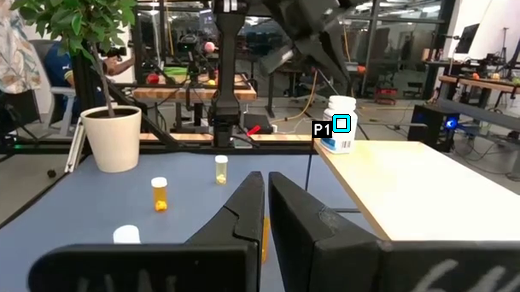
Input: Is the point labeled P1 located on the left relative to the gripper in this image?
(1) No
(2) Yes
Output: (1) No
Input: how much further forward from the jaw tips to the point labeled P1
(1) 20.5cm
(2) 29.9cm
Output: (2) 29.9cm
